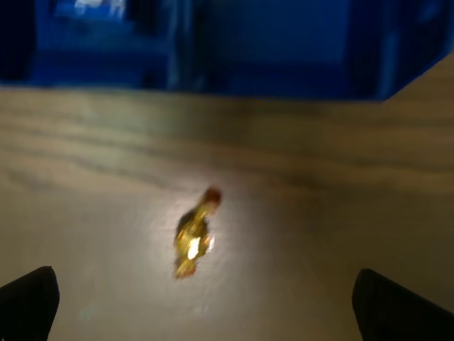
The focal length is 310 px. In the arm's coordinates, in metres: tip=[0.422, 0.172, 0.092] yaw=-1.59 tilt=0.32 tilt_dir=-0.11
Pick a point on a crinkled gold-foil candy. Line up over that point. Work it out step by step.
Crinkled gold-foil candy: pixel (195, 237)
Spot straight below the gripper: (206, 191)
Gap right in the image: about -0.006 m
Gap up in the image: about -0.027 m
Image right, in the arm's axes = (cos(yaw), sin(yaw)) = (cos(-1.59), sin(-1.59)) = (-0.019, -1.000)
Image up, in the arm's axes = (-sin(yaw), cos(yaw)) = (1.000, -0.019)
Move = gap right * image right + gap up * image up = -0.006 * (-0.019, -1.000) + (-0.027) * (1.000, -0.019) = (-0.027, 0.007) m
Goal = tip + move = (0.422, 0.172) + (-0.027, 0.007) = (0.395, 0.179) m
Distance to move = sqrt((-0.027)^2 + 0.007^2) = 0.028 m
Lined up before the move (within 0.02 m)? 0.028 >= 0.02, so no
